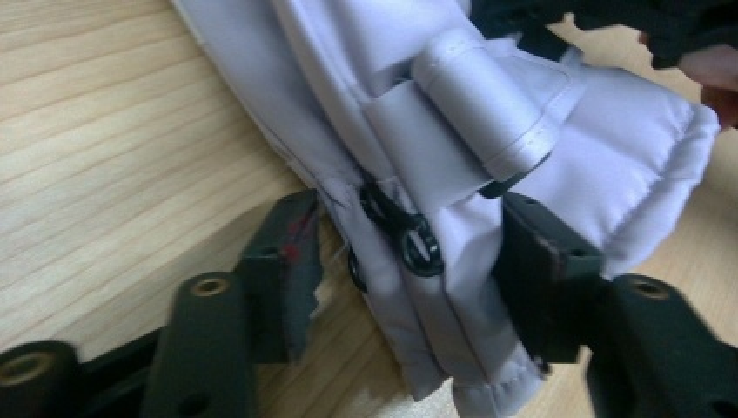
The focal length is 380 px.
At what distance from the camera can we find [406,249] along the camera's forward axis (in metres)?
0.086

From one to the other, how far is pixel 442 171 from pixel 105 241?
8.1 cm

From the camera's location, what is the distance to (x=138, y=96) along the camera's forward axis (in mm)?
105

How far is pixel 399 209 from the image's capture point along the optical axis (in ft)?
0.281

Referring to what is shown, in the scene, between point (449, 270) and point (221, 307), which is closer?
point (221, 307)

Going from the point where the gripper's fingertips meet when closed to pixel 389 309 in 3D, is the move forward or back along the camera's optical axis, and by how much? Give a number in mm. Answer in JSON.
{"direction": "back", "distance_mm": 23}

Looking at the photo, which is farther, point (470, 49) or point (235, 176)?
point (235, 176)

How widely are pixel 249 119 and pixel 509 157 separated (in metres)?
0.078

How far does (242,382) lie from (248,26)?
76 millimetres

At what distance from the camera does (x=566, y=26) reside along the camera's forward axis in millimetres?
203

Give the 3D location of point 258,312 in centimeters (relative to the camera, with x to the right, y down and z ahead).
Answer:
(-2.0, 1.9, 6.8)

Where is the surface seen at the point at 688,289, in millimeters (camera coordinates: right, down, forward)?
(141, 36, 166)

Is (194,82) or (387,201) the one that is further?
(194,82)

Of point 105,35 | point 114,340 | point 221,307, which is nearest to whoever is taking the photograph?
point 221,307

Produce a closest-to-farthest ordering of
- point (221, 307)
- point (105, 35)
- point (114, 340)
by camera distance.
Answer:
point (221, 307)
point (114, 340)
point (105, 35)

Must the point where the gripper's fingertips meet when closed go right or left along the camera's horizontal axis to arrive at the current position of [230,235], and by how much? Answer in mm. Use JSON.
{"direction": "left", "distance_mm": 47}

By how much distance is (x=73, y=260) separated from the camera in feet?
0.284

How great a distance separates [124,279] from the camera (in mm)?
89

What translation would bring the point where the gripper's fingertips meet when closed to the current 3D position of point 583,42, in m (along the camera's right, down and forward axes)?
(0.107, -0.098, 0.090)

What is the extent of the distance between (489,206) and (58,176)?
10.5 cm

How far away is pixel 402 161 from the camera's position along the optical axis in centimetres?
8.0

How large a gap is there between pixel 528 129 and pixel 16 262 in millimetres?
112

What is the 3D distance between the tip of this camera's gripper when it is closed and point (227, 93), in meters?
0.068

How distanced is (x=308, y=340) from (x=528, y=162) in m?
0.069

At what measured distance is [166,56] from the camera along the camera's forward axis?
112 mm

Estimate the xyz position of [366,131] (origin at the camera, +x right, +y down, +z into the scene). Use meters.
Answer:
(-0.001, -0.017, 0.081)

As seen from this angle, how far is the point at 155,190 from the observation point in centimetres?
9.8
